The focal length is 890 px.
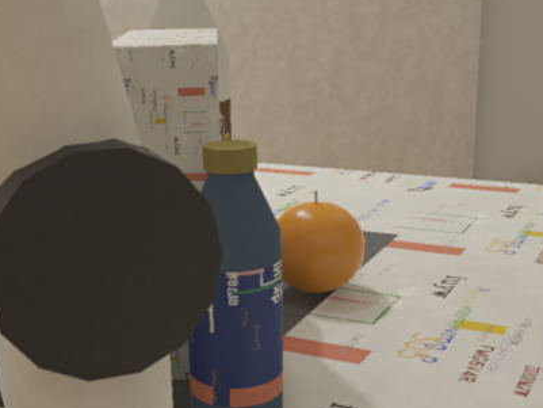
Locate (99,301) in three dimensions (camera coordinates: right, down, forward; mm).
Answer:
(-56, 32, 287)

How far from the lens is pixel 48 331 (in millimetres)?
282

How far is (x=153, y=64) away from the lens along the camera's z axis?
0.513 m

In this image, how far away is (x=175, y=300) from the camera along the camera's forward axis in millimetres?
298

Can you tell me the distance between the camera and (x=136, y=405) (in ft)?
1.038

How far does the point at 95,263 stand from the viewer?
284 millimetres

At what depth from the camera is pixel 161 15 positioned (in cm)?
70.5

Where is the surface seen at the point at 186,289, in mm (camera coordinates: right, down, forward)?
(-29, 29, 298)

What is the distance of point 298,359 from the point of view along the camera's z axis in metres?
0.593

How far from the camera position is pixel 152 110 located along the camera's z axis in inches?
20.43

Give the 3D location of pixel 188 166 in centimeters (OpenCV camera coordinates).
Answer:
(-4.9, -2.2, 52.8)

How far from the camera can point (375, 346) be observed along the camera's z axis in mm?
614
